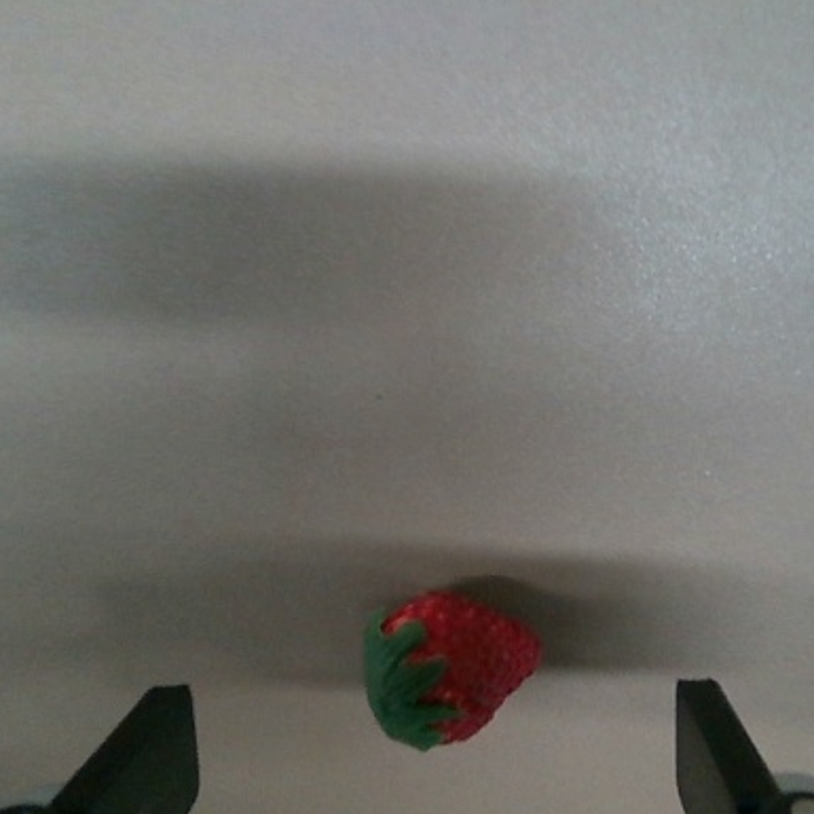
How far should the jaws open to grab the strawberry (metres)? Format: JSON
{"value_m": 0.032}

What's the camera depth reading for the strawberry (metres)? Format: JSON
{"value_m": 0.172}

